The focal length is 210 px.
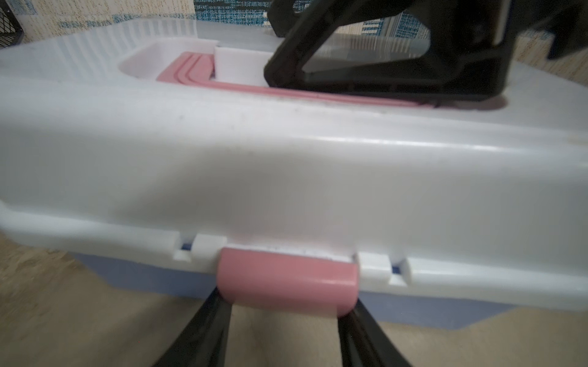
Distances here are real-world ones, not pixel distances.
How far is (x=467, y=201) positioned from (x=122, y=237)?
0.112 metres

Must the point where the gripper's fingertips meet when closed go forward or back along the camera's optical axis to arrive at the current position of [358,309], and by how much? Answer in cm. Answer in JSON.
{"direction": "back", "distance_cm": 1.9}

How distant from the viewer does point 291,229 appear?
69 millimetres

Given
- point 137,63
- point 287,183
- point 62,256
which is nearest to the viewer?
point 287,183

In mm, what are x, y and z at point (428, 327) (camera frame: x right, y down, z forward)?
(92, 88, 129)

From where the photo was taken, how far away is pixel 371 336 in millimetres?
64

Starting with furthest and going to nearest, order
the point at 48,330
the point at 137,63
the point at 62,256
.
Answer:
the point at 62,256 → the point at 48,330 → the point at 137,63

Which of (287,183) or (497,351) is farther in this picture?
(497,351)

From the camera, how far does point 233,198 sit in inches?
2.52

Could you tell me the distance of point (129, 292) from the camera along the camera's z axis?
13.9 cm

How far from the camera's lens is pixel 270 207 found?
0.212 feet

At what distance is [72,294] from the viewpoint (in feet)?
0.447

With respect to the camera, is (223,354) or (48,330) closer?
(223,354)

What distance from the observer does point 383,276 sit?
7.0 centimetres

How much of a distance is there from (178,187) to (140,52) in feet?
0.211

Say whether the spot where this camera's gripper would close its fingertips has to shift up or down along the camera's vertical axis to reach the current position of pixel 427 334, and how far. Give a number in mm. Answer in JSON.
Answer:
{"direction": "down", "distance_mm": 41}

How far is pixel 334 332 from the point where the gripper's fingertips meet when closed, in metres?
0.061

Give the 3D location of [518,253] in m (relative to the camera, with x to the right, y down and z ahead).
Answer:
(0.080, 0.024, 0.070)

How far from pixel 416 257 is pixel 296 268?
0.044 meters

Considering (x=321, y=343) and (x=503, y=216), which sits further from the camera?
(x=321, y=343)

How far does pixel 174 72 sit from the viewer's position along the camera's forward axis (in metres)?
0.087

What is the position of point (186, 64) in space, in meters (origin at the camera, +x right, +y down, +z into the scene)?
(-0.045, -0.049, 0.095)

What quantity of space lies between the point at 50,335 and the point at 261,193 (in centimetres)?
16.5

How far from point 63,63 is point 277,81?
0.075 m

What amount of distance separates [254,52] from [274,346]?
0.153 meters

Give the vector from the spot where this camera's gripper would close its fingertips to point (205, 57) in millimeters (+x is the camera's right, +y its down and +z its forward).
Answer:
(-39, -108, 11)

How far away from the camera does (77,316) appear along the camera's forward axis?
128 mm
